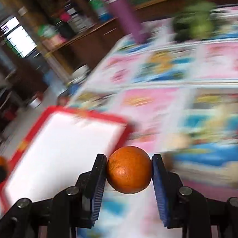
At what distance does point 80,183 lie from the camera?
87mm

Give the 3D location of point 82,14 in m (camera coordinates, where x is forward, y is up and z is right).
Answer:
(1.482, 1.071, -0.392)

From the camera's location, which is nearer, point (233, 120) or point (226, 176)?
point (226, 176)

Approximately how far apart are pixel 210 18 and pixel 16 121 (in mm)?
3841

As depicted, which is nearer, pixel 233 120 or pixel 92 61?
pixel 233 120

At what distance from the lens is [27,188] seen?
0.909 ft

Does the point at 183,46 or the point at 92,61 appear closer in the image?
the point at 183,46

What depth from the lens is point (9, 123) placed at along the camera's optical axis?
11.355 ft

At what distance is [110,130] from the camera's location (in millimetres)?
276

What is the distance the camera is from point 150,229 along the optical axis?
0.480 ft

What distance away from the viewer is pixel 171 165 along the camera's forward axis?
0.604 ft

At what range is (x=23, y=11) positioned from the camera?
1473 mm

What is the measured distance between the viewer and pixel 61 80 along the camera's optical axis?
2166 millimetres

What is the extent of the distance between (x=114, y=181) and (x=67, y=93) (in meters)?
2.302

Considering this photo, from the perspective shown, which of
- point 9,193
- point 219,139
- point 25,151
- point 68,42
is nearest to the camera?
point 219,139

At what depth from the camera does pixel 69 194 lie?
75mm

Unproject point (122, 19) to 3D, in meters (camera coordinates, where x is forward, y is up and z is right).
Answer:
(0.428, 0.286, 0.008)

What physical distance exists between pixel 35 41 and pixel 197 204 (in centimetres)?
229.6

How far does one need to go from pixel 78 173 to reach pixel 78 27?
1704mm

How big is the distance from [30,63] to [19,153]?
3484 mm

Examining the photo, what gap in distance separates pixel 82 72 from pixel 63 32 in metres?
0.507

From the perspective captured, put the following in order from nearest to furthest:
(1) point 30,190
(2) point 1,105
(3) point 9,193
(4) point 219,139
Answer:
(4) point 219,139
(1) point 30,190
(3) point 9,193
(2) point 1,105

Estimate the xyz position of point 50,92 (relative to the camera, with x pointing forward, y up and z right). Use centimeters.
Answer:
(310.5, 51.6, -134.4)
